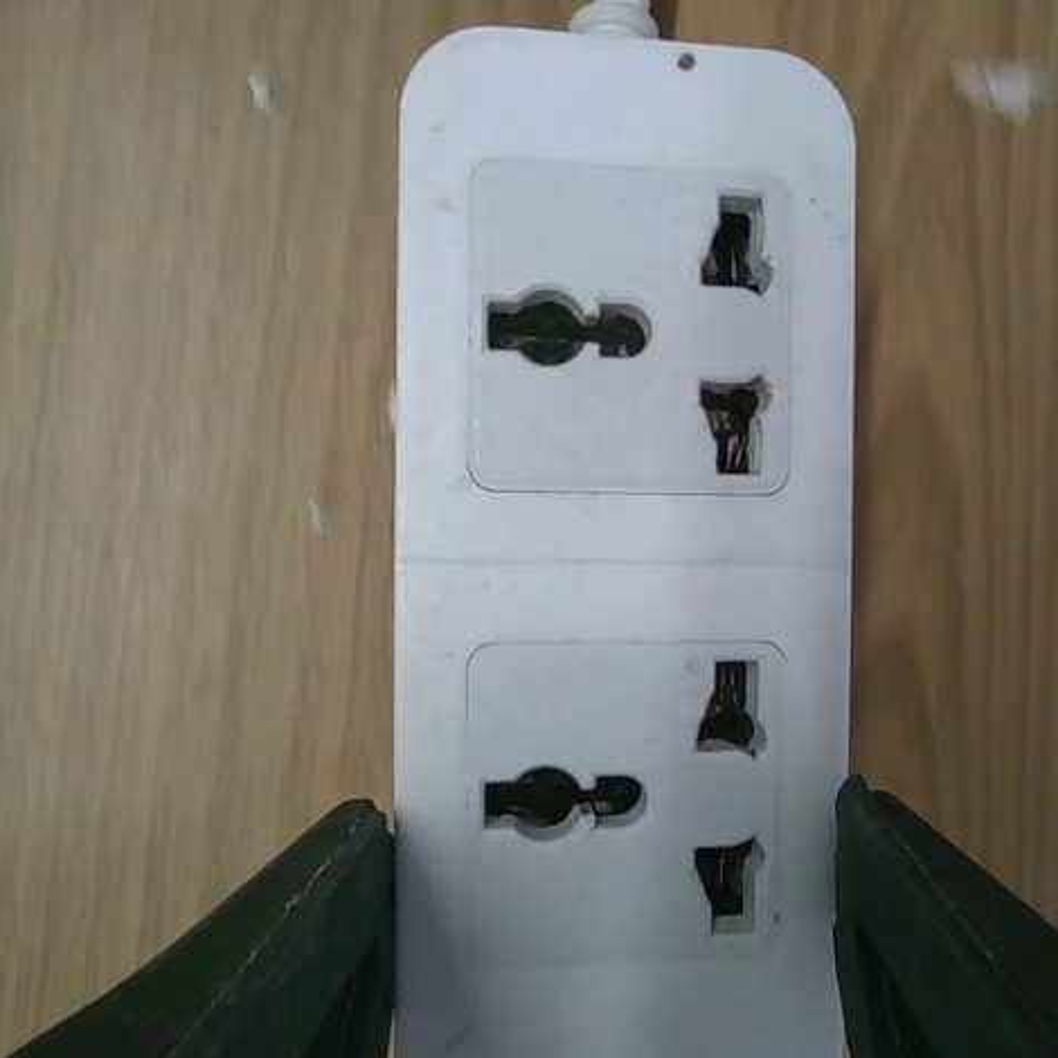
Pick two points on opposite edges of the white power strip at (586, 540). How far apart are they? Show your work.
Real size ~ 4.9 cm
Opposite edges: (394, 539), (851, 542)
Apparent size = sqrt((851 - 394)**2 + (542 - 539)**2) = 457 px
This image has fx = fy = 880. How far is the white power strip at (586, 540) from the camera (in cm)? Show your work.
Depth = focal length * real size / apparent size = 880 * 4.9 / 457 = 9.4 cm
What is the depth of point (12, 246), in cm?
11.2
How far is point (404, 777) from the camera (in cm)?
9.0
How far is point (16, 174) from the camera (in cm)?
11.2
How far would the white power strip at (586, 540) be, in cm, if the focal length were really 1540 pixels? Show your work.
Depth = focal length * real size / apparent size = 1540 * 4.9 / 457 = 16.5 cm
